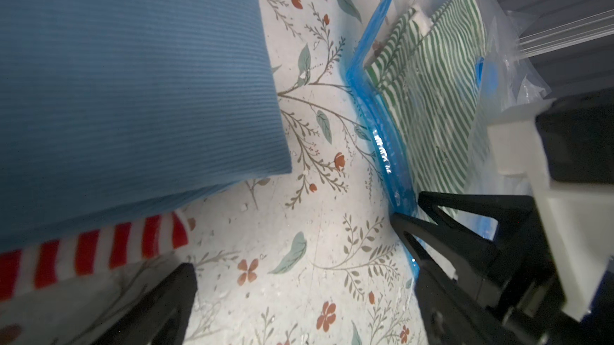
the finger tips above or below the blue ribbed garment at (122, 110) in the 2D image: Below
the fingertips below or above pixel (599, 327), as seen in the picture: Above
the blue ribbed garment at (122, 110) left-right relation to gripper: Left
